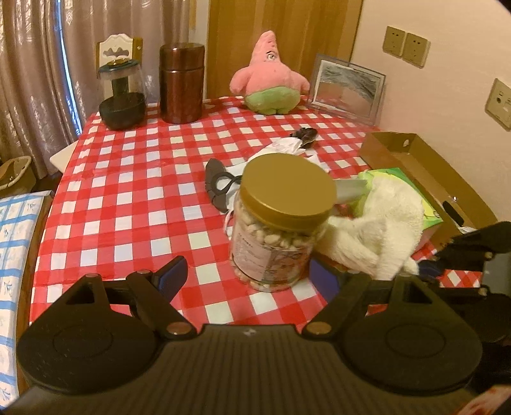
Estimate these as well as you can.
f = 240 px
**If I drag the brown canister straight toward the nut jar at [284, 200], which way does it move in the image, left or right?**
right

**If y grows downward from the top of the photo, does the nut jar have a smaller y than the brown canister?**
no

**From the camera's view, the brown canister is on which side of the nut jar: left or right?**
left

